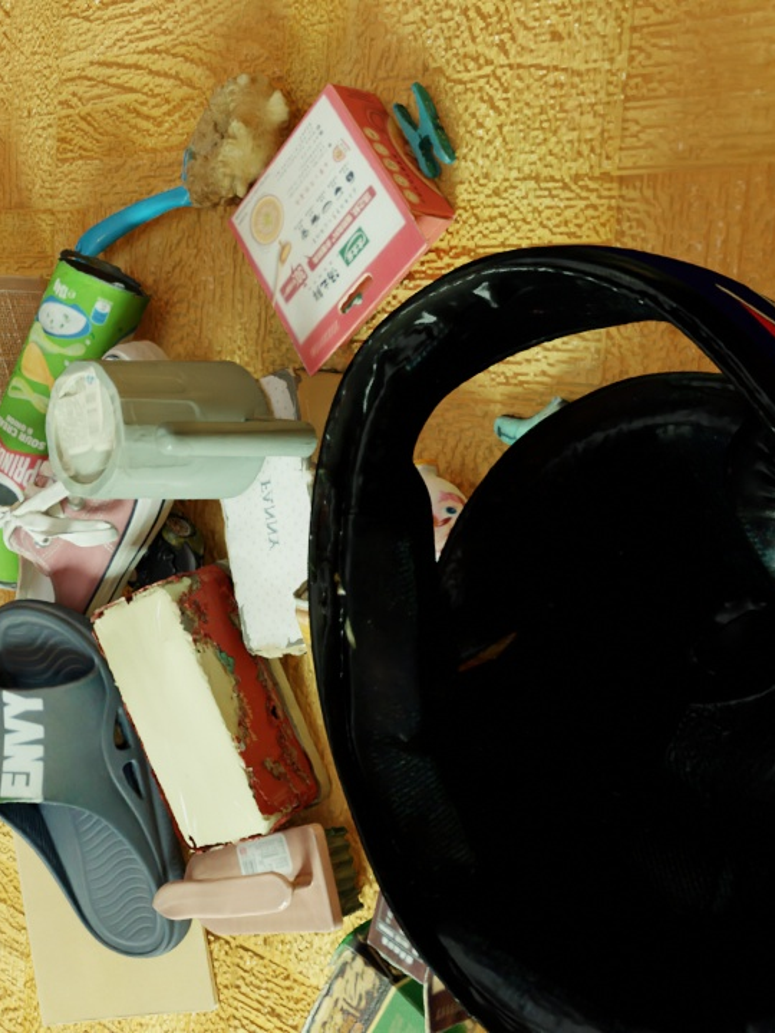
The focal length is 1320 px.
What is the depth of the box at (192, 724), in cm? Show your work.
Opposite edges: (158, 581), (266, 835)
Real span across the view: about 17.2 cm
Apparent span = sqrt((266 - 158)^2 + (835 - 581)^2) = 276 px
Depth = focal length * real span / apparent span = 1320 * 17.2 / 276 = 82.3 cm
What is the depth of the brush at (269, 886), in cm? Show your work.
Opposite edges: (153, 899), (358, 892)
Real span across the view: about 13.0 cm
Apparent span = sqrt((358 - 153)^2 + (899 - 892)^2) = 205 px
Depth = focal length * real span / apparent span = 1320 * 13.0 / 205 = 83.7 cm
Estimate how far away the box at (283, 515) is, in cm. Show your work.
Opposite edges: (289, 372), (254, 654)
Real span across the view: about 17.2 cm
Apparent span = sqrt((289 - 254)^2 + (654 - 372)^2) = 284 px
Depth = focal length * real span / apparent span = 1320 * 17.2 / 284 = 79.9 cm
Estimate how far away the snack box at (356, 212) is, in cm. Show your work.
Opposite edges: (339, 85), (313, 372)
Real span across the view: about 16.8 cm
Apparent span = sqrt((339 - 313)^2 + (372 - 85)^2) = 288 px
Depth = focal length * real span / apparent span = 1320 * 16.8 / 288 = 77.0 cm
